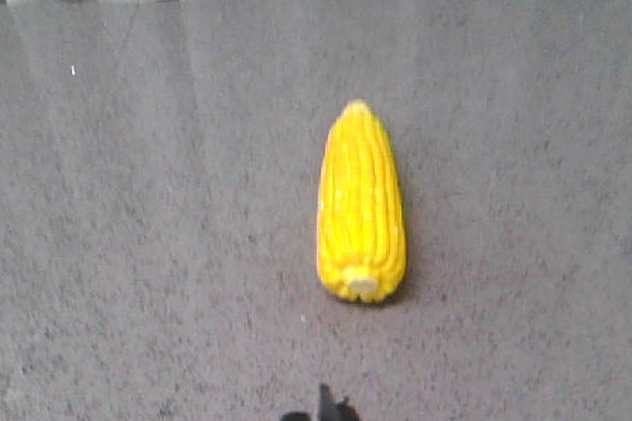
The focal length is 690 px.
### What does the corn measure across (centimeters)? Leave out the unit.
4.8

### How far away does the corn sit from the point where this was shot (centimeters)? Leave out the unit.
39.6

